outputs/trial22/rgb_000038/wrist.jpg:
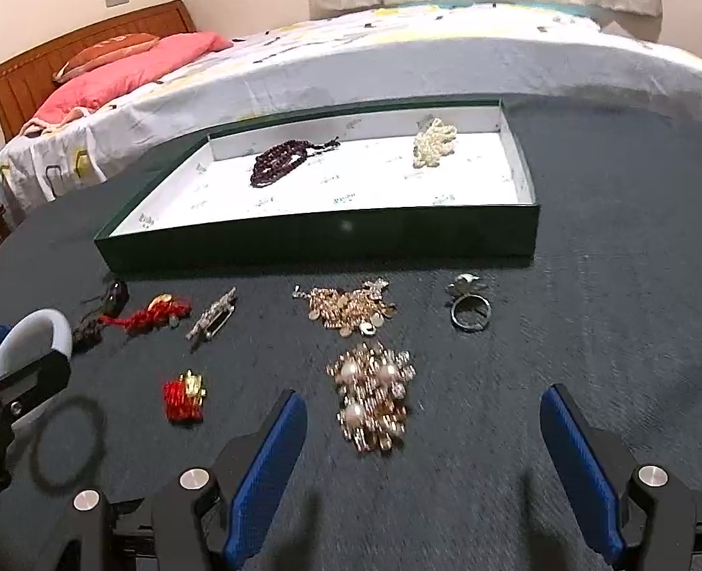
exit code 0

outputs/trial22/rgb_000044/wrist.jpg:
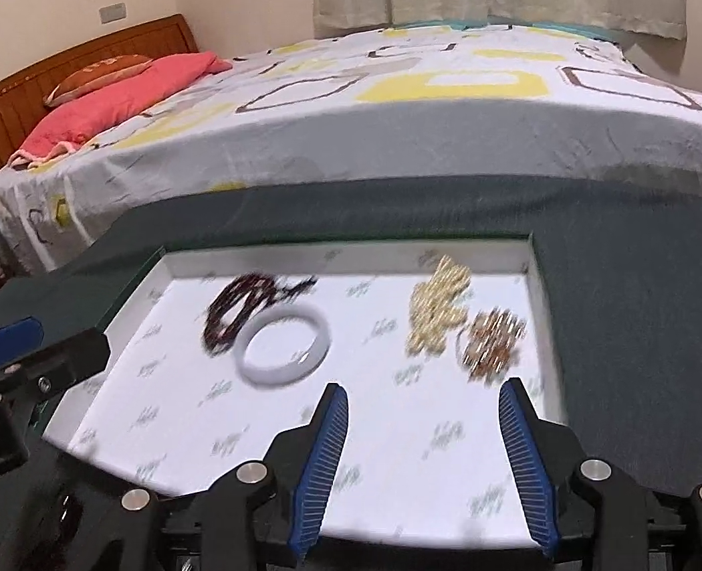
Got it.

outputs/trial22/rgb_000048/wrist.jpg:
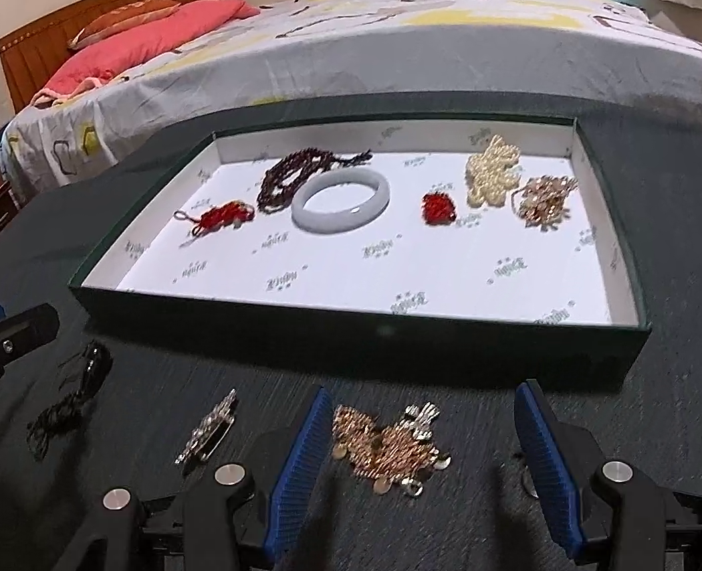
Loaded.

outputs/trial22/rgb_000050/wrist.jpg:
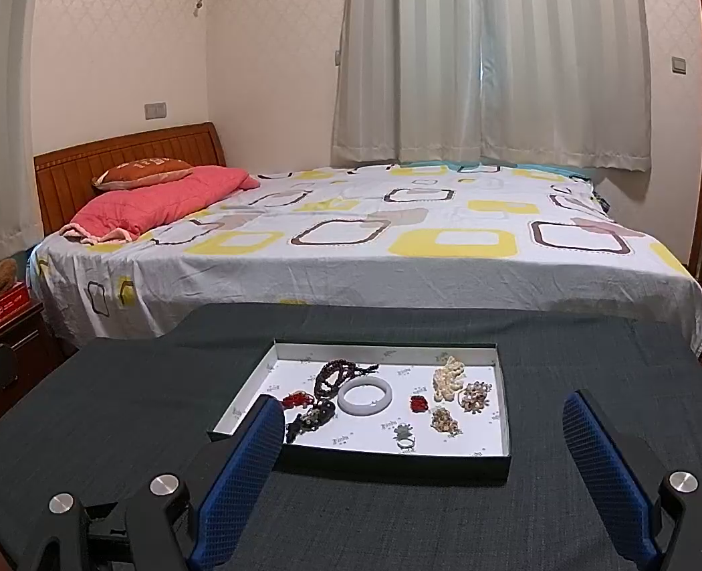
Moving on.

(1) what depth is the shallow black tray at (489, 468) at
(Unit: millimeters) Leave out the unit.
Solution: 350
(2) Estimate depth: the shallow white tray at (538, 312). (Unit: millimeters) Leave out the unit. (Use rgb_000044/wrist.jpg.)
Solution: 234
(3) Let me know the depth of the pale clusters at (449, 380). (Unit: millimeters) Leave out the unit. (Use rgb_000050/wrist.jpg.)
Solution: 509
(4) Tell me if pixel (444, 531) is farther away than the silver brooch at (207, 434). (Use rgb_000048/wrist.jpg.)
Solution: no
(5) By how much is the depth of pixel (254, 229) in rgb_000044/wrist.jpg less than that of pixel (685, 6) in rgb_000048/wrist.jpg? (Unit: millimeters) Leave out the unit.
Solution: 568
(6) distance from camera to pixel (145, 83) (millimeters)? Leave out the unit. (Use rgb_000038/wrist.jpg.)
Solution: 1204
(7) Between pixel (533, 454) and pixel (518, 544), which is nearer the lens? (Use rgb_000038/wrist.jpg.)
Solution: pixel (518, 544)
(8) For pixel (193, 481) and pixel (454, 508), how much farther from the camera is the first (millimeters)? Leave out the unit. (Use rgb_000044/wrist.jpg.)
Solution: 38
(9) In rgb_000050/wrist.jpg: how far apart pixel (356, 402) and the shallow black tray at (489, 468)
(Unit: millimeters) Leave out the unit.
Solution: 200
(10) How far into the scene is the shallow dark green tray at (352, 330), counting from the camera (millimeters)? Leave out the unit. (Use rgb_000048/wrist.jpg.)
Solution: 169
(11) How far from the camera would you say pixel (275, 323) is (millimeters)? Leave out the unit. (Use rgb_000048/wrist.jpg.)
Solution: 181
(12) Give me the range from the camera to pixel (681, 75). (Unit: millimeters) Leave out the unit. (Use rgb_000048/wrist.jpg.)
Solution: 332
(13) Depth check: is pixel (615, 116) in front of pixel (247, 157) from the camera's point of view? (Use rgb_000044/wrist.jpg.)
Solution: yes
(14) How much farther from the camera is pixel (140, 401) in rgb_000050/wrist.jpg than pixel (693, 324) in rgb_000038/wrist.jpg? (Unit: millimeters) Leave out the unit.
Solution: 387
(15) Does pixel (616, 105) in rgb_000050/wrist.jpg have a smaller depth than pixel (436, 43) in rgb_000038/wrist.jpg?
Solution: no
